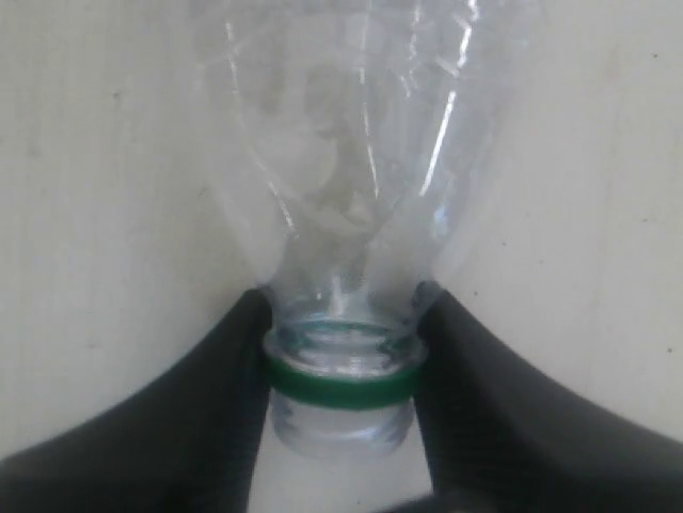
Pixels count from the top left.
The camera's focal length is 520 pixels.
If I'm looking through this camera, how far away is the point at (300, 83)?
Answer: 13.3 cm.
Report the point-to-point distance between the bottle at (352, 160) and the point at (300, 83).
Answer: 2.3 cm.
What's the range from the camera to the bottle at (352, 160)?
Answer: 13.4 cm.
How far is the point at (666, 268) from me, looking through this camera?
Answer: 13.6 cm.
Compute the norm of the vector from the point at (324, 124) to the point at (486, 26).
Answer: 4.7 cm.
